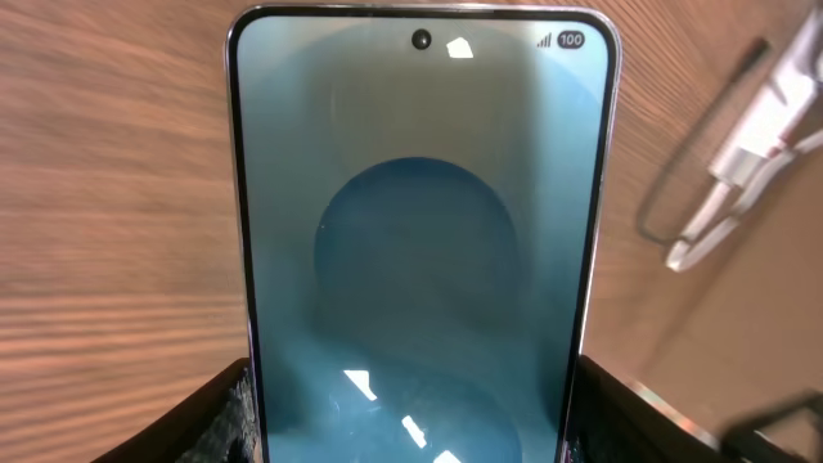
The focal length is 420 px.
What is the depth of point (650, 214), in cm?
37.3
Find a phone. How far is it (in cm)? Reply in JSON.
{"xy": [421, 113], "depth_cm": 8.0}
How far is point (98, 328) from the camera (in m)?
0.135
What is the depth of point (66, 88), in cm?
10.0
